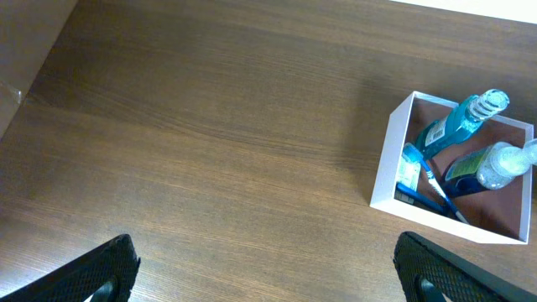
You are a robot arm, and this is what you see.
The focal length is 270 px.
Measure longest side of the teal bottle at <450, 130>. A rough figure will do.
The estimate for the length of the teal bottle at <450, 130> is 159 mm.
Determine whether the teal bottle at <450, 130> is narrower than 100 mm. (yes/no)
Yes.
